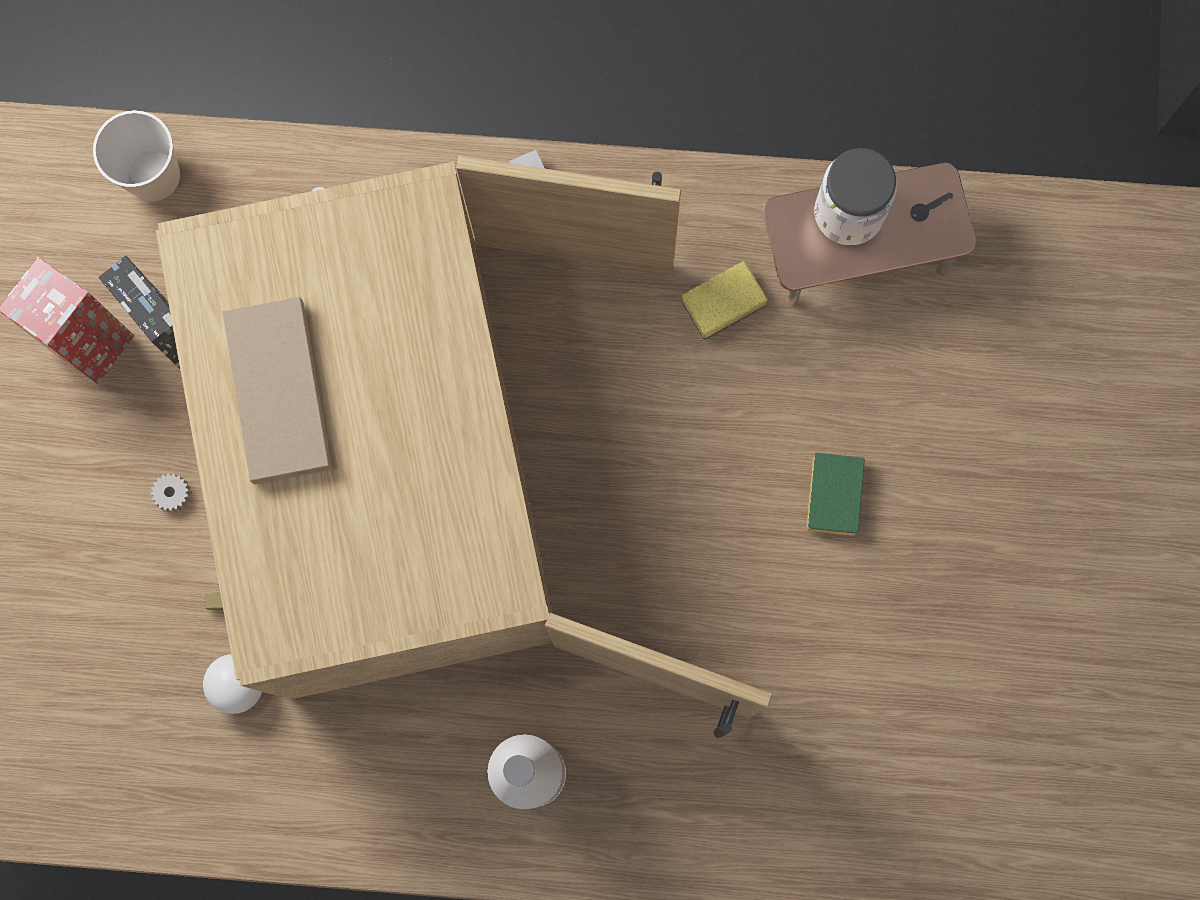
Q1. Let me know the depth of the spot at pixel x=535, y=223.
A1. 2.11 m

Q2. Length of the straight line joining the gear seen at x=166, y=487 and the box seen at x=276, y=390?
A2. 0.34 m

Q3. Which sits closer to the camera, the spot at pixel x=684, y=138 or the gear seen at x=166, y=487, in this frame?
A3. the gear seen at x=166, y=487

